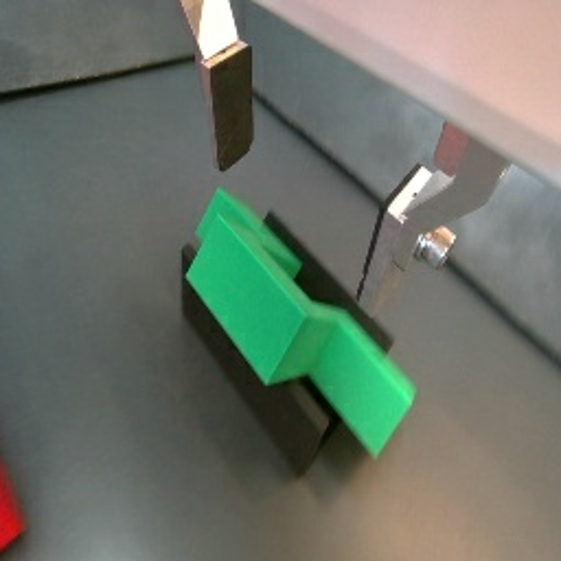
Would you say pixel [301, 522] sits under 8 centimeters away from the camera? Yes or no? no
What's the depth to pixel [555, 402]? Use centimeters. 27.7 centimeters
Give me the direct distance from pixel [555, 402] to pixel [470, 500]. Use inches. 4.8 inches
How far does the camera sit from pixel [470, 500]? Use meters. 0.219 meters
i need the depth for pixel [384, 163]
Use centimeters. 37.5 centimeters
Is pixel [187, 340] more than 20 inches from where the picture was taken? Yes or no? no
